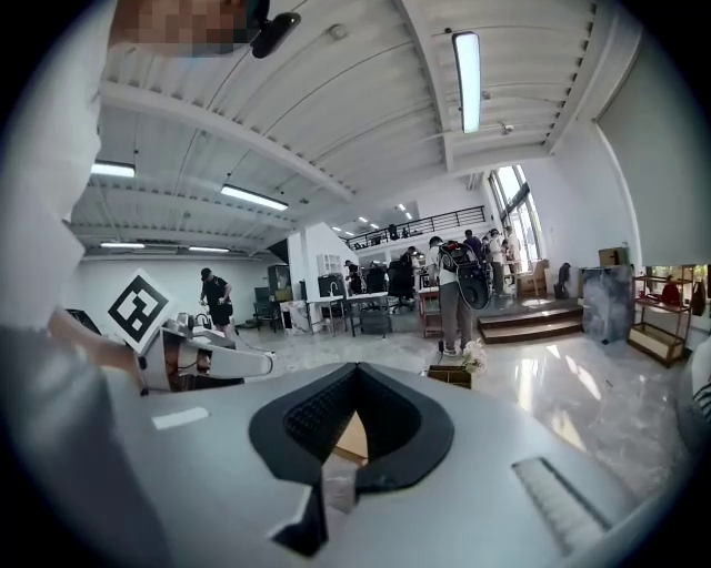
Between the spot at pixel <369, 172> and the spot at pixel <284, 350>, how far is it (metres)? It's about 3.40m.
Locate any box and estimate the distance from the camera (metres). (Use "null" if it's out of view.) <449, 375>, 0.60m
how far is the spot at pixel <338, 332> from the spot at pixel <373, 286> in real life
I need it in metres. 1.29m
